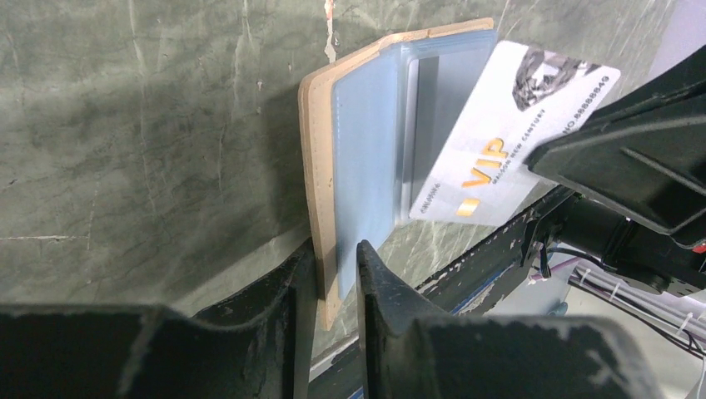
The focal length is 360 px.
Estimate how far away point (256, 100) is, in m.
0.13
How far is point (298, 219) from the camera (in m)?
0.16
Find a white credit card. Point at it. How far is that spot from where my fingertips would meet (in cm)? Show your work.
Where the fingertips would meet: at (337, 244), depth ≈ 14.9 cm
White credit card: at (540, 89), depth ≈ 13.2 cm
Ahead = object depth − fingertip depth = 13.2 − 14.9 = -1.7 cm
Right of the fingertips ≈ 7.6 cm
Down from the fingertips ≈ -5.9 cm
Total distance = √(ahead² + right² + down²) = √((-1.7)² + 7.6² + (-5.9)²) = 9.8 cm
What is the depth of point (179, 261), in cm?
13.0
